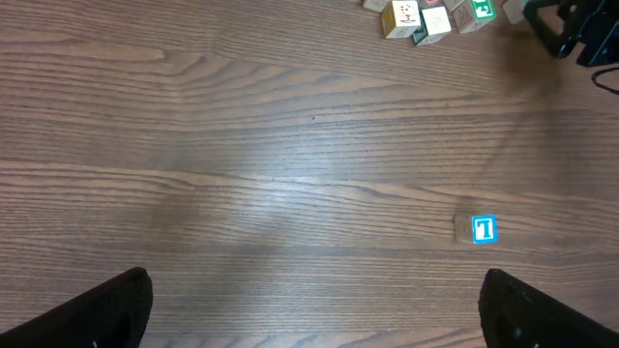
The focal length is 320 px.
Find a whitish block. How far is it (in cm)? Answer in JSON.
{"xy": [400, 18], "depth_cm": 34.2}
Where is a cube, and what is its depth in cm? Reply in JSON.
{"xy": [435, 28], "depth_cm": 35.0}
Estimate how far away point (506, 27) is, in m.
0.409
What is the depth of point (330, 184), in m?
0.343
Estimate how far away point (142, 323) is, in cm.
8.5
